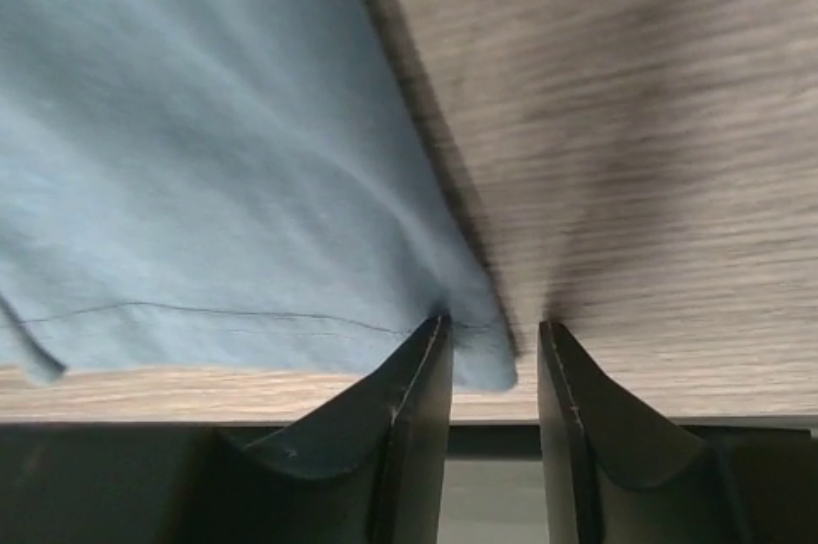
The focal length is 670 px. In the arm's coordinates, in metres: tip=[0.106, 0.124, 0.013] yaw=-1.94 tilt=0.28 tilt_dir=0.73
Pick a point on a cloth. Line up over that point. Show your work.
Cloth: at (198, 184)
Where the gripper would land: (493, 328)
Error right in the picture: about -0.064 m
Error up in the picture: about 0.029 m
Picture right, in the arm's axes = (cos(yaw), sin(yaw)) = (cos(-1.94), sin(-1.94)) = (-0.361, -0.933)
Picture up, in the arm's axes = (-sin(yaw), cos(yaw)) = (0.933, -0.361)
Move = error right * picture right + error up * picture up = -0.064 * (-0.361, -0.933) + 0.029 * (0.933, -0.361) = (0.050, 0.049) m
New position = tip + move = (0.106, 0.124) + (0.050, 0.049) = (0.156, 0.173) m
Distance to move = sqrt(0.050^2 + 0.049^2) = 0.070 m
Lined up before moving (within 0.02 m)? 0.070 >= 0.02, so no
